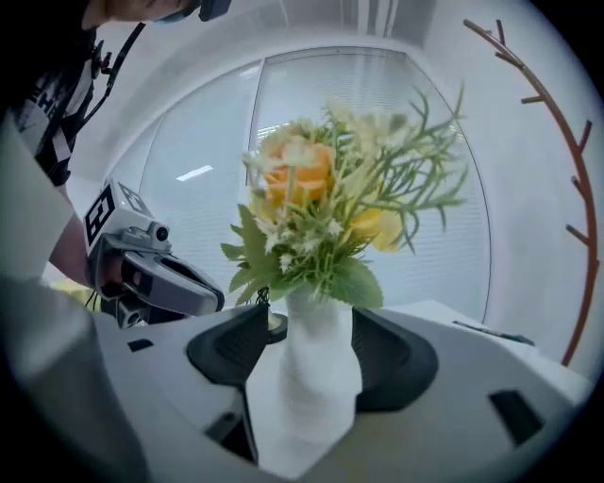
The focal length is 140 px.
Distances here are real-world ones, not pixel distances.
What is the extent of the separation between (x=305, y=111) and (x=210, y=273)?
2.887ft

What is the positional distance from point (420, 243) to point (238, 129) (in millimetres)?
995

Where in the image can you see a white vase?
(311, 387)

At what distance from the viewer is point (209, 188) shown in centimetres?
60.4

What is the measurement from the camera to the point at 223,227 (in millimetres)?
574

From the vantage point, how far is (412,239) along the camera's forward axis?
453 millimetres

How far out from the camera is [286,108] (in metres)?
0.569

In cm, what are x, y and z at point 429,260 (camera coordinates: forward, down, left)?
(43.6, 8.0, -48.4)

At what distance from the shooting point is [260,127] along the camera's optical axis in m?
0.579

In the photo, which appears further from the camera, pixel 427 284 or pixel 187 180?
pixel 187 180

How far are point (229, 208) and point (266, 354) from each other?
55.2cm

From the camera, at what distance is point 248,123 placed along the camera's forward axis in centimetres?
59.2

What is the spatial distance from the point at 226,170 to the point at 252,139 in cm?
19.3

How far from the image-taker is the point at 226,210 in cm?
57.5

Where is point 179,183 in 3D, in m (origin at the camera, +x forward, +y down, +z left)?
(0.646, -0.329, 0.717)

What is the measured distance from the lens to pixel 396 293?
0.443 m

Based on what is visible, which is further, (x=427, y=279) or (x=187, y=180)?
(x=187, y=180)
